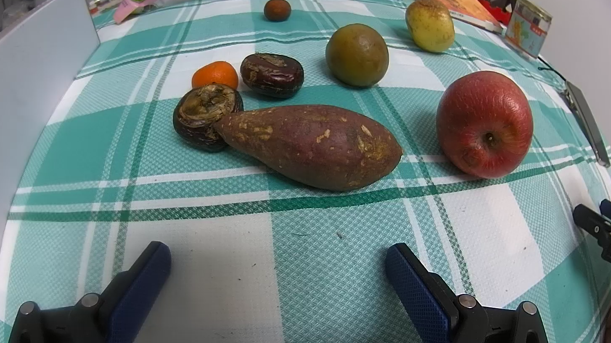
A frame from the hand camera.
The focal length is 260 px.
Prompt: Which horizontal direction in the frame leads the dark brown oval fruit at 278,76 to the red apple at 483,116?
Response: right

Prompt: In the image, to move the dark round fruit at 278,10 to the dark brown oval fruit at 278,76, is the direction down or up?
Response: down

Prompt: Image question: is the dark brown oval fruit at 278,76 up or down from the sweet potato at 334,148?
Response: up

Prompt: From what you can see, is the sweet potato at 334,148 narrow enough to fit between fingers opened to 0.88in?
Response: no

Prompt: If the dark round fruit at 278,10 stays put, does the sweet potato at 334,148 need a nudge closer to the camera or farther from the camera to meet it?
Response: farther

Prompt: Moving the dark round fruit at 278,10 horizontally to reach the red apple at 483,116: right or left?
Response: right

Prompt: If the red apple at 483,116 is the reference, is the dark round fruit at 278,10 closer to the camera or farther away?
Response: farther

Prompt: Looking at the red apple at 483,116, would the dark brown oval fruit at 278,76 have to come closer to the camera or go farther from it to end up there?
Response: closer

